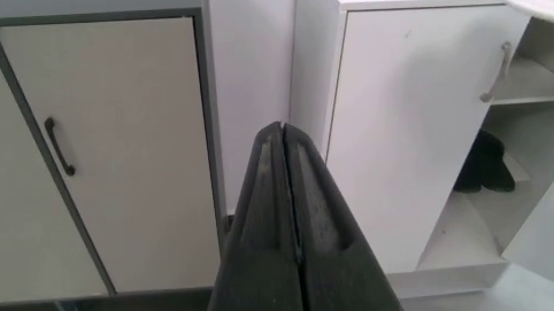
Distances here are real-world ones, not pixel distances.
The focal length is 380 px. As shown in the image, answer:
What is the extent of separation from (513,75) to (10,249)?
0.914 meters

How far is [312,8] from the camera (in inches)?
21.71

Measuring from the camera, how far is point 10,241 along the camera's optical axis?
0.585 m

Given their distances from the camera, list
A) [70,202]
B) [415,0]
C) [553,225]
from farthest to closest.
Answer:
1. [553,225]
2. [70,202]
3. [415,0]

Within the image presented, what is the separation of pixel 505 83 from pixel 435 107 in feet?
0.745

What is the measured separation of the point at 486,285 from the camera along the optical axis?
34.87 inches

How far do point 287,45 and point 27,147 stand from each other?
0.467m

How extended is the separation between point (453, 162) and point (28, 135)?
2.014ft

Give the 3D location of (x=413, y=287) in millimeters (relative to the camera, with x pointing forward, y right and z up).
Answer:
(886, 311, -304)

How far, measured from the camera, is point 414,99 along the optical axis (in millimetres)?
510

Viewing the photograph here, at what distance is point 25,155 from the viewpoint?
1.582 feet

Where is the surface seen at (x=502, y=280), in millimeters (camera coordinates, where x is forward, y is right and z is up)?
(933, 539, -300)

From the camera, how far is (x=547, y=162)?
2.306 feet

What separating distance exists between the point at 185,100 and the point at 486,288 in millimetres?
816

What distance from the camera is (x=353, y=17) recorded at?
421mm

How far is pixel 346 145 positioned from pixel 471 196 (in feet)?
1.775

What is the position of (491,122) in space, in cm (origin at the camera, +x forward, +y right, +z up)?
(85.8, 47.2, 7.4)

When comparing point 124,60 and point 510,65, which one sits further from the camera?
point 510,65

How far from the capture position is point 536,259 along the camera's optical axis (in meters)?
0.785

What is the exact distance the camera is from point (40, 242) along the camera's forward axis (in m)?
0.598

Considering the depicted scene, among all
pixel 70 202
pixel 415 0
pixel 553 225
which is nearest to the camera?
pixel 415 0

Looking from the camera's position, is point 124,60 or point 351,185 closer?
point 124,60

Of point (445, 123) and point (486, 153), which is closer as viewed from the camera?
point (445, 123)
